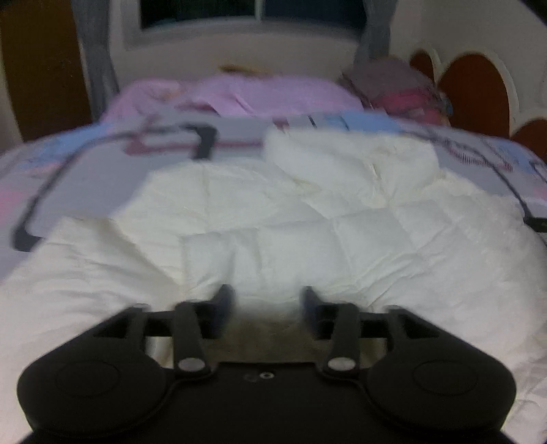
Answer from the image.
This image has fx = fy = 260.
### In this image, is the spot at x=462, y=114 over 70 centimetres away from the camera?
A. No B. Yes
B. Yes

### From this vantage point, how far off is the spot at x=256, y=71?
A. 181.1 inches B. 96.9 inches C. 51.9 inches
C. 51.9 inches

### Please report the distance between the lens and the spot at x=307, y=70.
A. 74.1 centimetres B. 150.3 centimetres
B. 150.3 centimetres

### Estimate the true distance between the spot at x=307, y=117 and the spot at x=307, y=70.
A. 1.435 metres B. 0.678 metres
A. 1.435 metres

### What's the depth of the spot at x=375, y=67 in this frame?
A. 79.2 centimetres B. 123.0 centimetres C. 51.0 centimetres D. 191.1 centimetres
B. 123.0 centimetres

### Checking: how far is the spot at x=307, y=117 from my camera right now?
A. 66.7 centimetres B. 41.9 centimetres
B. 41.9 centimetres

